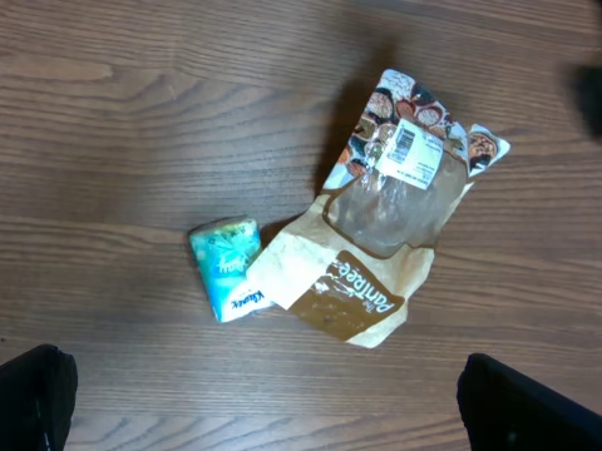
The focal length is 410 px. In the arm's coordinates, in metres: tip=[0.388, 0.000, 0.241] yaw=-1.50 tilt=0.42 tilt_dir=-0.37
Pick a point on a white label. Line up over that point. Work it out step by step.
White label: pixel (408, 162)
Where the gripper would land: (209, 250)
Offset right in the image: about 0.141 m
Offset up in the image: about 0.067 m
Image right, in the arm's axes = (cos(yaw), sin(yaw)) = (cos(-1.50), sin(-1.50)) = (0.071, -0.997)
Image up, in the arm's axes = (-sin(yaw), cos(yaw)) = (0.997, 0.071)
Move = offset right * image right + offset up * image up = 0.141 * (0.071, -0.997) + 0.067 * (0.997, 0.071) = (0.077, -0.136) m
New position = tip + move = (0.388, 0.000) + (0.077, -0.136) = (0.465, -0.136) m
Length of the move = sqrt(0.077^2 + (-0.136)^2) = 0.156 m
Lined up before moving (within 0.02 m)? 0.156 >= 0.02, so no
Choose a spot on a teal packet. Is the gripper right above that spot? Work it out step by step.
Teal packet: pixel (225, 242)
Where the gripper would land: (209, 250)
Offset right in the image: about 0.011 m
Offset up in the image: about 0.006 m
Image right, in the arm's axes = (cos(yaw), sin(yaw)) = (cos(-1.50), sin(-1.50)) = (0.071, -0.997)
Image up, in the arm's axes = (-sin(yaw), cos(yaw)) = (0.997, 0.071)
Move = offset right * image right + offset up * image up = 0.011 * (0.071, -0.997) + 0.006 * (0.997, 0.071) = (0.007, -0.011) m
New position = tip + move = (0.388, 0.000) + (0.007, -0.011) = (0.395, -0.011) m
Length of the move = sqrt(0.007^2 + (-0.011)^2) = 0.013 m
Lined up (within 0.02 m)? 0.013 < 0.02, so yes
